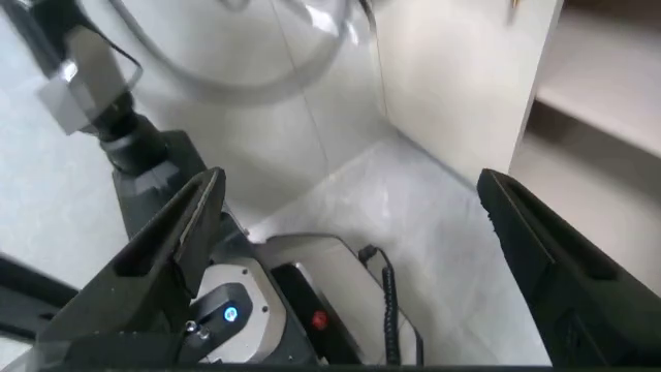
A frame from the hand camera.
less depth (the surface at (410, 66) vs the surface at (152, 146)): The surface at (152, 146)
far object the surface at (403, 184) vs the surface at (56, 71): The surface at (403, 184)
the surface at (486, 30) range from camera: 45.8 cm
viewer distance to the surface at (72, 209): 71.8 cm
